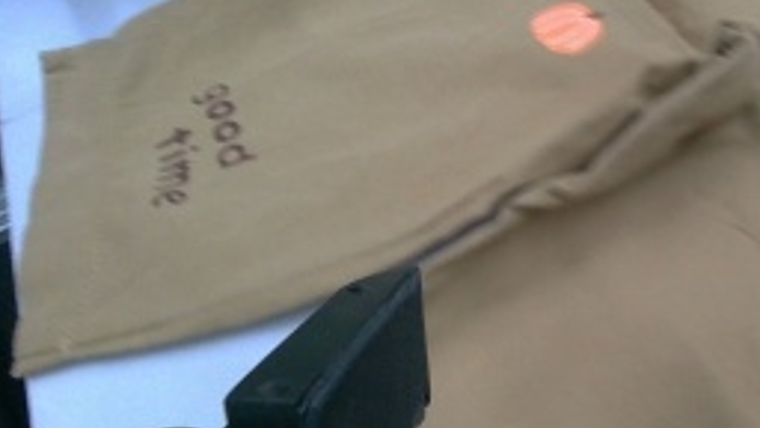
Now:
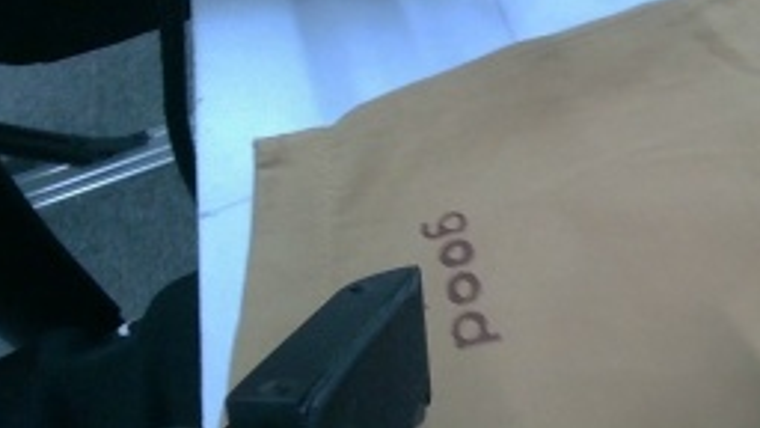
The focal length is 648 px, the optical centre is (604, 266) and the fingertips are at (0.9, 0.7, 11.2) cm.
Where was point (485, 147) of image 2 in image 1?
[241, 37]
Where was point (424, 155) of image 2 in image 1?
[191, 49]
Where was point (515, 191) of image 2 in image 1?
[266, 63]
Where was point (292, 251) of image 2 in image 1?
[81, 127]
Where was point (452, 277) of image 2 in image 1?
[217, 126]
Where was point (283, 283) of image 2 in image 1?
[75, 148]
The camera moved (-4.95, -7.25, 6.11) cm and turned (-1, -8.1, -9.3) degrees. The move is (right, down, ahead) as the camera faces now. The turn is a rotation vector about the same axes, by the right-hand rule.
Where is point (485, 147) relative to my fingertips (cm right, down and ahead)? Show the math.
Same point in image 1: (241, 37)
Lens distortion: small
Without the rotation = (241, 37) rotated by (1, 8.1, 9.3) degrees = (390, -7)
Disparity in y = -7 − 147 = -154 px
Pixels from centre = -7 − 266 = -273 px
Depth = (focal length × move down − pixels from centre × move ahead) / disparity = (648 × (-7.25) − (-273) × 6.11) / (-154) = (-4698 − (-1668.03)) / (-154) = -3029.97 / (-154) = 19.7 cm
Right of the camera = (x − centre x) × depth / focal length = (485 − 604) × 19.7 / 648 = -3.6 cm
Down from the camera = (y − centre y) × depth / focal length = (147 − 266) × 19.7 / 648 = -3.6 cm
From the fingertips = (right, down, depth) − fingertips = (-3.6, -3.6, 19.7) − (0.9, 0.7, 11.2) = (-4.5, -4.3, 8.5) cm
If I closed now, would that point be between the fingertips? no
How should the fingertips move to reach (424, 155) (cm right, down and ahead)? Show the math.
Same point in image 1: (191, 49)
Lens distortion: small
Without the rotation = (191, 49) rotated by (1, 8.1, 9.3) degrees = (345, -1)
Disparity in y = -1 − 155 = -156 px
Pixels from centre = -1 − 266 = -267 px
Depth = (focal length × move down − pixels from centre × move ahead) / disparity = (648 × (-7.25) − (-267) × 6.11) / (-156) = (-4698 − (-1631.37)) / (-156) = -3066.63 / (-156) = 19.7 cm
Right of the camera = (x − centre x) × depth / focal length = (424 − 604) × 19.7 / 648 = -5.5 cm
Down from the camera = (y − centre y) × depth / focal length = (155 − 266) × 19.7 / 648 = -3.4 cm
From the fingertips = (right, down, depth) − fingertips = (-5.5, -3.4, 19.7) − (0.9, 0.7, 11.2) = (-6.4, -4.1, 8.5) cm
If I closed now, would that point be between the fingertips? no
